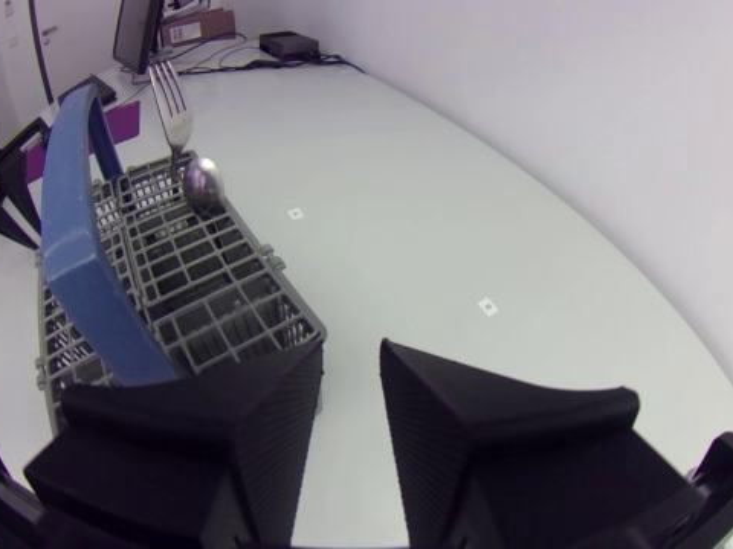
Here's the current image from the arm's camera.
The estimated depth of the basket located at 187,305 from the camera is 0.153 meters.
From the lens, the spoon located at 200,180 is about 0.180 meters away.
Measured from the camera, the spot at 548,336 is 0.307 meters away.
The range from the camera to the spot at 487,407 is 0.048 meters.
A straight line from the spot at 487,407 to the spoon located at 200,180 would be 0.191 meters long.
The real-world distance between the basket located at 187,305 and the spot at 548,336 is approximately 0.313 meters.
The straight-line distance between the spot at 107,438 and the spot at 552,342 is 0.348 meters.
